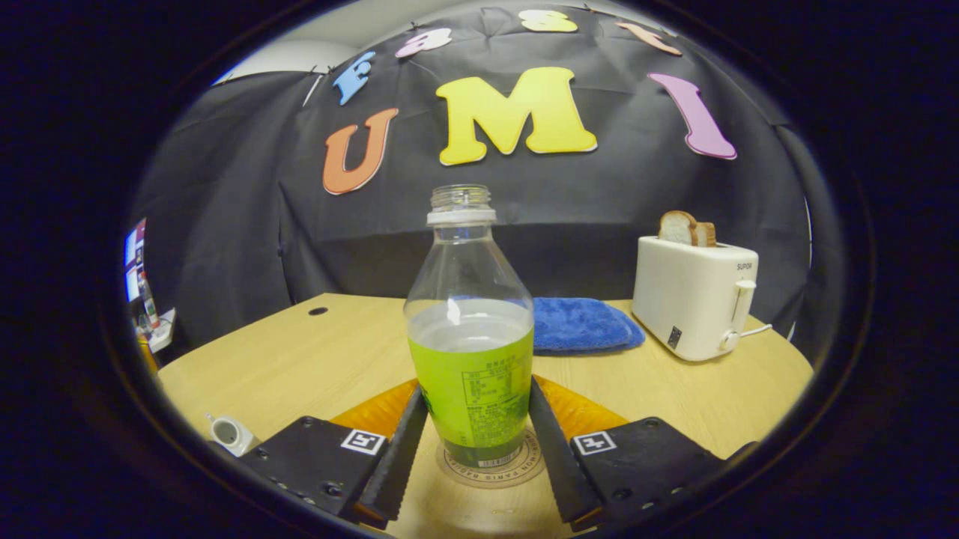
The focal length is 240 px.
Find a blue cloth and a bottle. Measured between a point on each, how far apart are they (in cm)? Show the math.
Blue cloth: at (581, 326), depth ≈ 32.2 cm
Bottle: at (467, 309), depth ≈ 9.2 cm
Gap in the image plane ≈ 16.6 cm
Depth gap = 32.2 - 9.2 = 23.0 cm
Distance = sqrt(gap in the image plane^2 + depth gap^2) = sqrt(16.6^2 + 23.0^2) = 28.4 cm
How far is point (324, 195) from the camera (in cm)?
66.2
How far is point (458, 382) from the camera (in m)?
0.09
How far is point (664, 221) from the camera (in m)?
0.30
